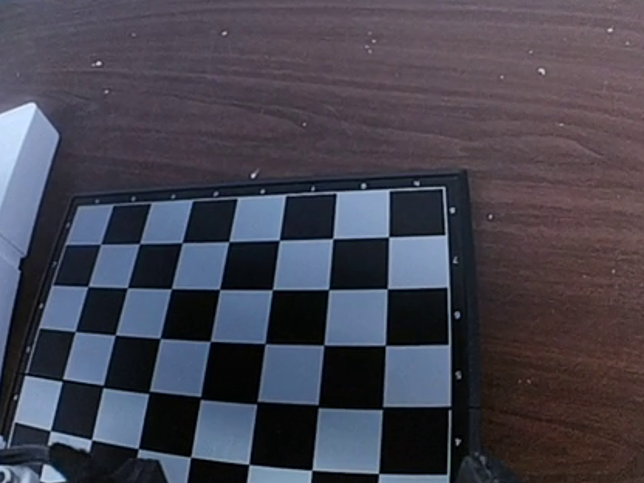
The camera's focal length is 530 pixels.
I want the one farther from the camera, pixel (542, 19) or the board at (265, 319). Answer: Pixel (542, 19).
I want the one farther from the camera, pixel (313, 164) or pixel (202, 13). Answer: Pixel (202, 13).
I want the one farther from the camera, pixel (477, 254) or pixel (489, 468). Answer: Pixel (477, 254).
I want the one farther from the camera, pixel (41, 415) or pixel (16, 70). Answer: Pixel (16, 70).
